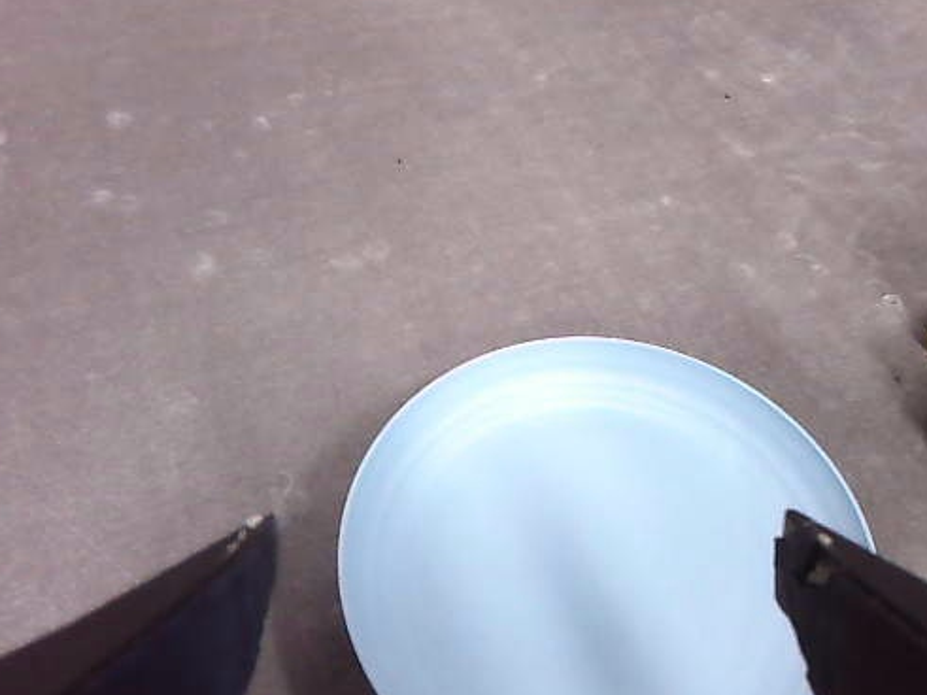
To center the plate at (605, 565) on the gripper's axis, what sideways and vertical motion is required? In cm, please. Go 3.0 cm to the right and 11.7 cm down.
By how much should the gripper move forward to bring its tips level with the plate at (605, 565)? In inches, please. 6.8 in or so.
